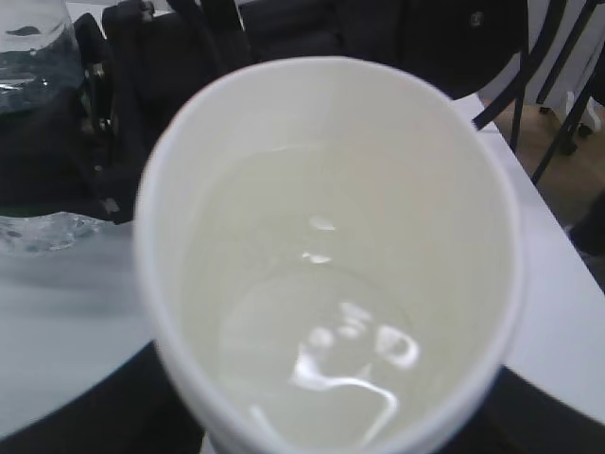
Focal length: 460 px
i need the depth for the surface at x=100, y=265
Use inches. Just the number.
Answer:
8.6
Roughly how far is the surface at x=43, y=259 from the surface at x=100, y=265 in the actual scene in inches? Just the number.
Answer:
1.0
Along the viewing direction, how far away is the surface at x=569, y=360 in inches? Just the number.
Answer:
8.0
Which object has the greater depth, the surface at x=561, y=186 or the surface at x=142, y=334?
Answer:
surface at x=561, y=186
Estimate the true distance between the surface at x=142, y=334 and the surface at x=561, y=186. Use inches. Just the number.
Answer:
56.9
